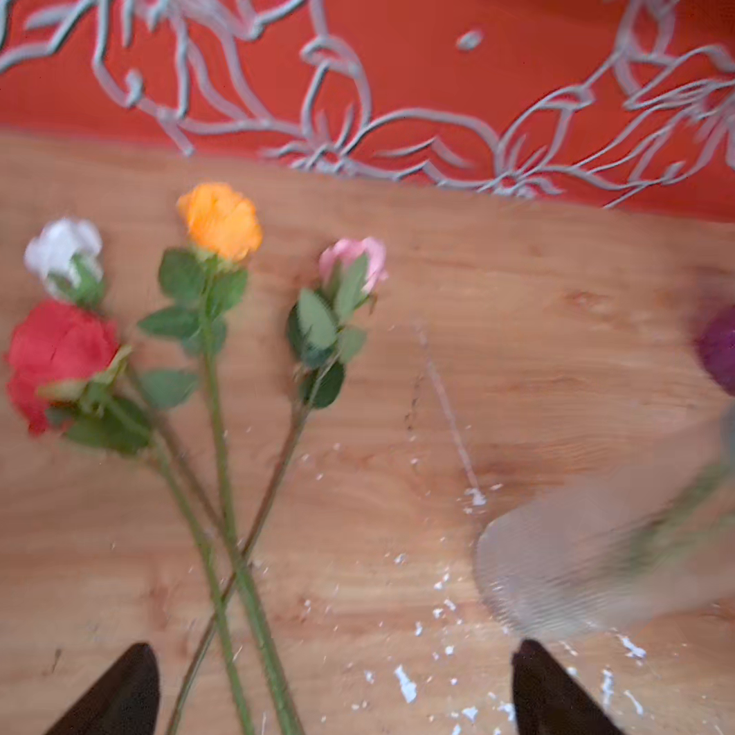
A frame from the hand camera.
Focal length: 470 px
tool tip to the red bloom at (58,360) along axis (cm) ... 23
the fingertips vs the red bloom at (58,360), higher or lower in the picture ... lower
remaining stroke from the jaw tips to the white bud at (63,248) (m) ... 0.31
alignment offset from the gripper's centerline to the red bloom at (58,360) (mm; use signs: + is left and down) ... (180, 31)
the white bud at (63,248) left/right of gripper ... left
